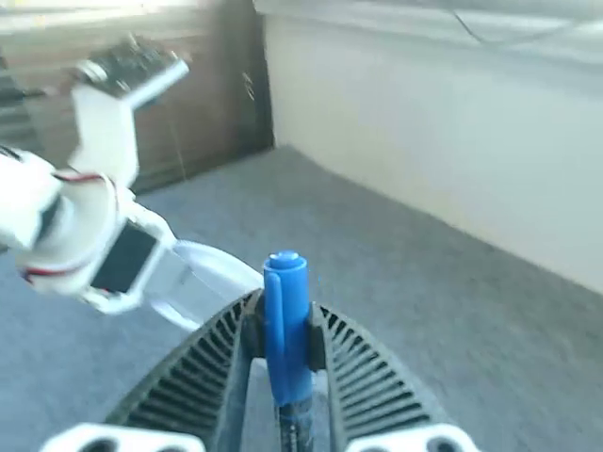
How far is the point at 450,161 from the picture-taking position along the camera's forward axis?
55.0cm

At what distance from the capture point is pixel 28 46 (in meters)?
0.56

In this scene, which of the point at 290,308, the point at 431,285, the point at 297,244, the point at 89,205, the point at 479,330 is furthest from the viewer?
the point at 297,244

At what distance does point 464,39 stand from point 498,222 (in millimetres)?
226

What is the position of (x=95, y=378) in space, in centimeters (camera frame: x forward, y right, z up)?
(39.8, -20.2, -14.2)

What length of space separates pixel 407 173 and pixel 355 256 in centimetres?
15.7

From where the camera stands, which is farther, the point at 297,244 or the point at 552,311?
the point at 297,244

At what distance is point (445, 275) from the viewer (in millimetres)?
510

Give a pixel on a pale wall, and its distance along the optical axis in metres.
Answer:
[443, 122], 0.535 metres

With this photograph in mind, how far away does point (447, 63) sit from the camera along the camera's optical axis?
49.5 cm

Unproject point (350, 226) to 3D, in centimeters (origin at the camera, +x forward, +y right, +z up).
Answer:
(59.9, 5.5, 0.0)

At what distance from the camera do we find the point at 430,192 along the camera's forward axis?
0.60 meters

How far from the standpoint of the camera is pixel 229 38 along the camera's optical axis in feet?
2.31

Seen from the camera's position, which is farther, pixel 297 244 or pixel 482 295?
pixel 297 244

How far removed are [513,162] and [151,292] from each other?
0.43 m

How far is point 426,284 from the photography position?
0.50 meters

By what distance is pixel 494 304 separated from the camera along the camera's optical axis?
18.45 inches

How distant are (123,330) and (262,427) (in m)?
0.19
